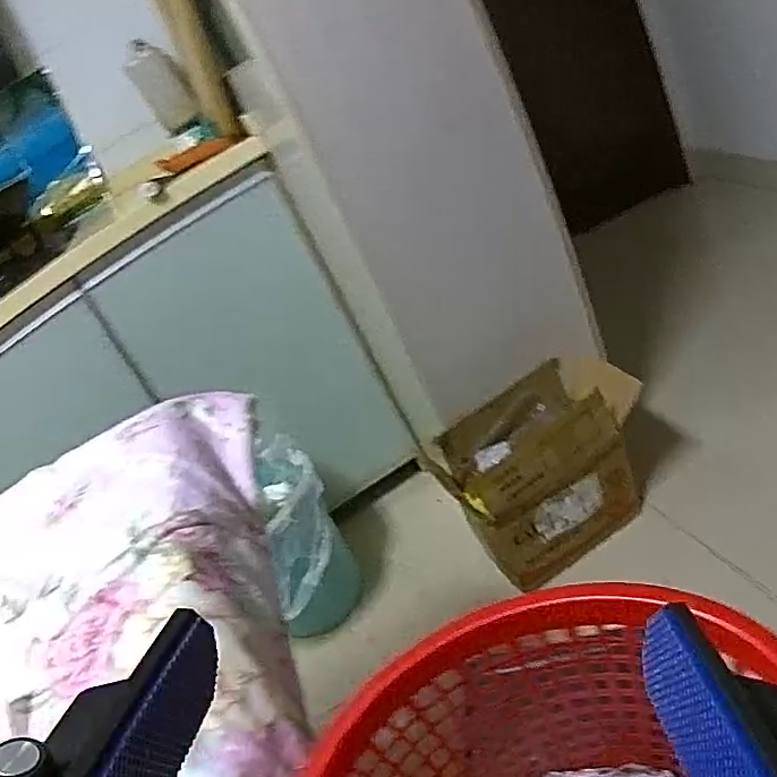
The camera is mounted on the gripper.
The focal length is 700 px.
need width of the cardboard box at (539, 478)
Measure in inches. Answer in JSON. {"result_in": 12}
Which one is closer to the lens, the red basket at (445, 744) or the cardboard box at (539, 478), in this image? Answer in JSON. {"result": "red basket"}
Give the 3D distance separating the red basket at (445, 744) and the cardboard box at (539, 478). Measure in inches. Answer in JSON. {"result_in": 30}
